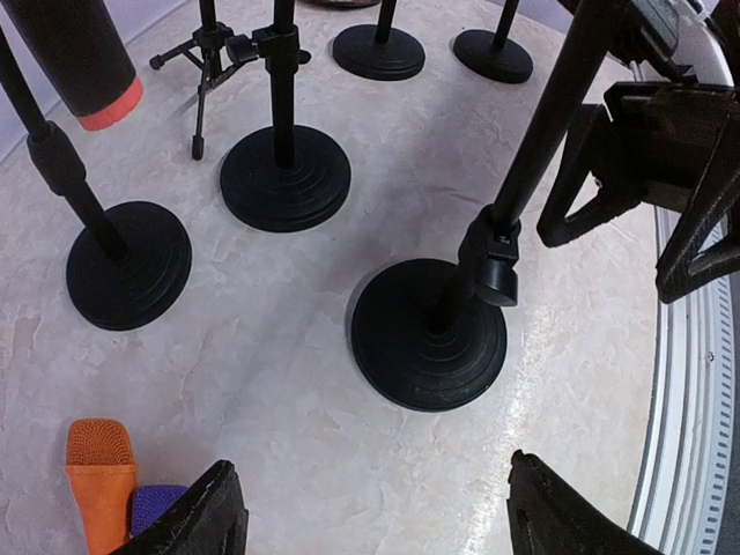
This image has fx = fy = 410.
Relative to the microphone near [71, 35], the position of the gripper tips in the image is lower.
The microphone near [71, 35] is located 17.4 cm from the end effector's fingertips.
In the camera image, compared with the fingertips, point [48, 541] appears lower.
